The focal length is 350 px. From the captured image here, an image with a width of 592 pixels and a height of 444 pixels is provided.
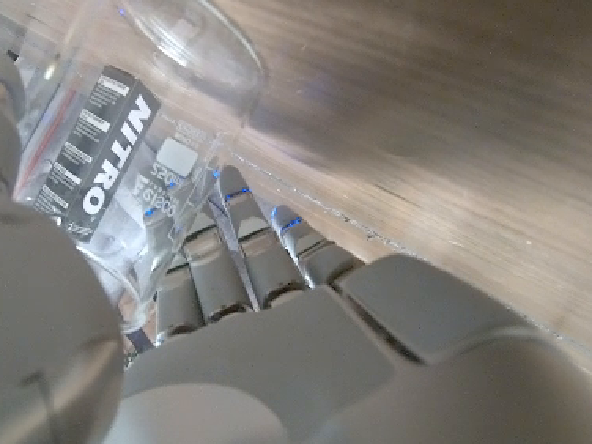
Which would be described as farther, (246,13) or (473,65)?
(246,13)

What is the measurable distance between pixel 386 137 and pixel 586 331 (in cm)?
17.9

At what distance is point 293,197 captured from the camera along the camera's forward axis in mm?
368

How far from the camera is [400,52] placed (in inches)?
3.30

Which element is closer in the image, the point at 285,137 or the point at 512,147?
the point at 512,147

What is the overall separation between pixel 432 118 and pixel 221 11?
64 mm

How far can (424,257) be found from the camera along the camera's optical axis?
0.28 m

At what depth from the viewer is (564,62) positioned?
0.07 meters

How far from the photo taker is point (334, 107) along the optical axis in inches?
4.92

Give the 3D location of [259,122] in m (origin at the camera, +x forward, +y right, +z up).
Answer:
(0.185, -0.021, 0.048)

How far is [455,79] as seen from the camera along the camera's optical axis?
8.4cm

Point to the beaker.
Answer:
[139, 123]

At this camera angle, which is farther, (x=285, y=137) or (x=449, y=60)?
(x=285, y=137)

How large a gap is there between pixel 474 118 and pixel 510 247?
9.0 centimetres

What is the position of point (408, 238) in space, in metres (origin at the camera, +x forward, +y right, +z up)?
(0.251, 0.070, -0.010)

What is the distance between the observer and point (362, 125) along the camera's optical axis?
127 mm

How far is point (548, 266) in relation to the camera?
164 mm
